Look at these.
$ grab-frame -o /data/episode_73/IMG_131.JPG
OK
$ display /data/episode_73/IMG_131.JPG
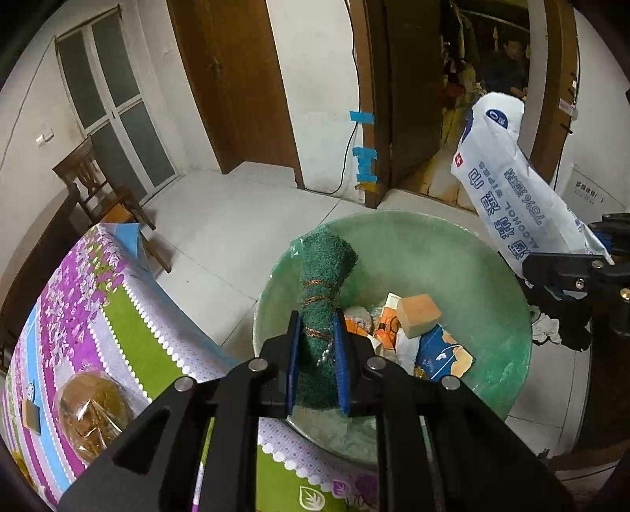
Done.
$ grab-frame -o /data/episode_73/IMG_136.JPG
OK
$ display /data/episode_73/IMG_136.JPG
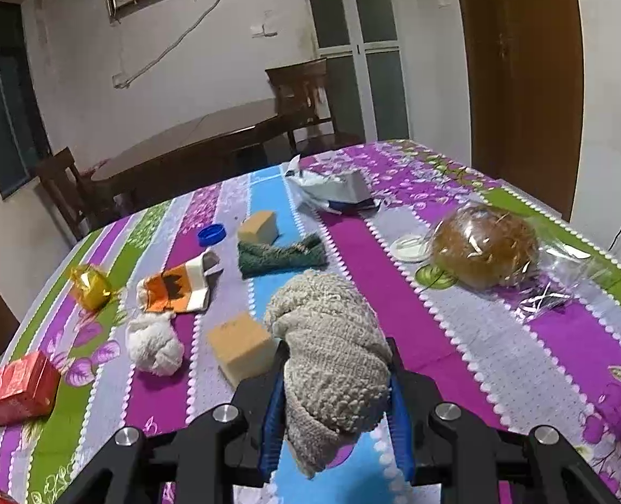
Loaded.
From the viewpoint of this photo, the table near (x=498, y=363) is 18.4 cm away.
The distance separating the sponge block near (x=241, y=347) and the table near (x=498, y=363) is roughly 17.2 cm.
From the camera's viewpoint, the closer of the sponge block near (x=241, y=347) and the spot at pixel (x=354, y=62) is the sponge block near (x=241, y=347).
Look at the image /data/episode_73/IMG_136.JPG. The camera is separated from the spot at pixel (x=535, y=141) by 157.8 cm.
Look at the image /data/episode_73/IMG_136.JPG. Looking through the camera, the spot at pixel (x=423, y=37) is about 202.0 cm away.
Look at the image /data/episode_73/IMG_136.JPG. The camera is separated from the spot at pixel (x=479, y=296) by 24.0 cm.
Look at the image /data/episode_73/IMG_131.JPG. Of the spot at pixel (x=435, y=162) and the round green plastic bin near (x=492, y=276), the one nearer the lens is the round green plastic bin near (x=492, y=276).
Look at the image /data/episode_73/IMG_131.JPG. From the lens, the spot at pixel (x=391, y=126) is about 109.6 cm away.
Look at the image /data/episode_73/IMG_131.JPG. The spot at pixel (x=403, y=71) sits 92.9 cm from the camera.
